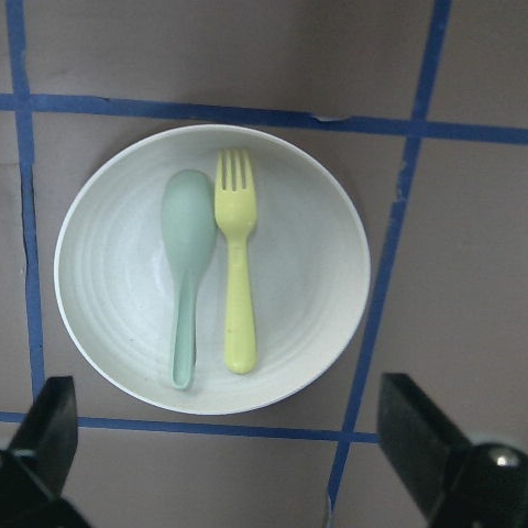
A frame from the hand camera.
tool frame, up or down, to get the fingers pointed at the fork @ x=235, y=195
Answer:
Up.
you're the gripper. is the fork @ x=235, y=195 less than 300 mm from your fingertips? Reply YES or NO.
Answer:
YES.
